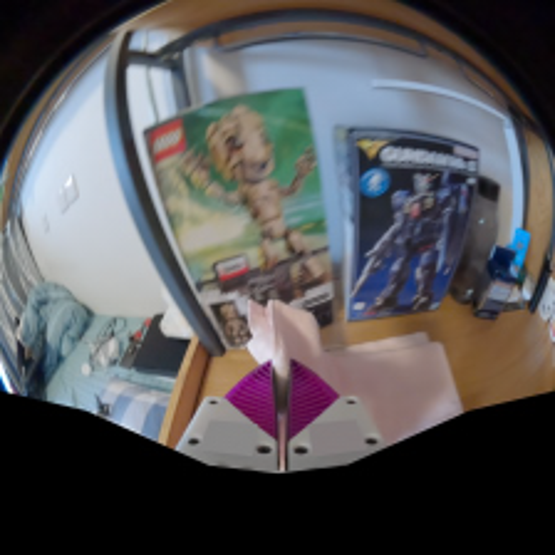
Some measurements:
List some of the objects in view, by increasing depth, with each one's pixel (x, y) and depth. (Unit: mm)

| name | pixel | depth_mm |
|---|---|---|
| Gundam model kit box | [410, 192] | 201 |
| Gundam model kit box | [236, 177] | 221 |
| black laptop | [157, 353] | 520 |

